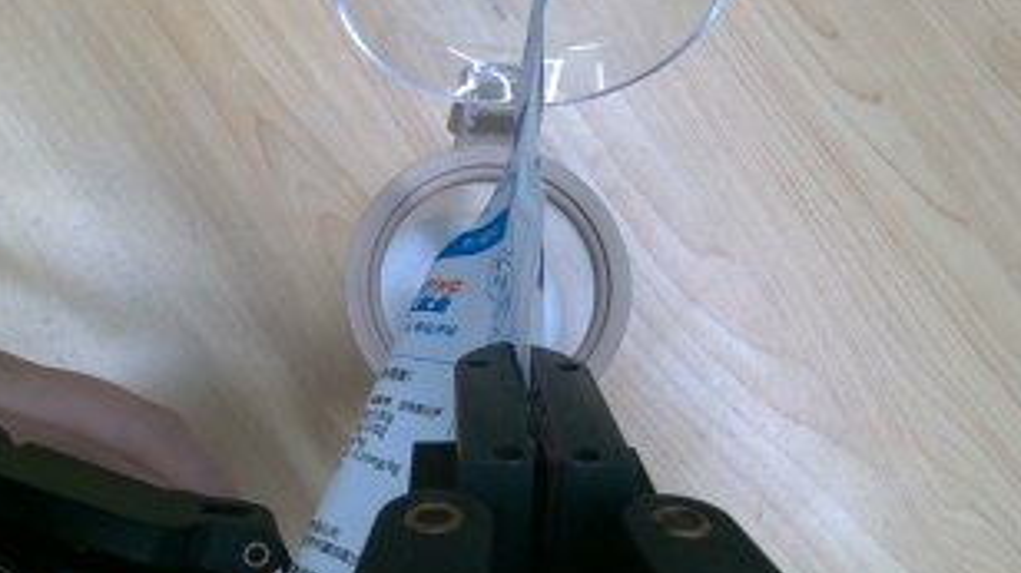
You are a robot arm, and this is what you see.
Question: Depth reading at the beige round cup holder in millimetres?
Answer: Close to 198 mm.

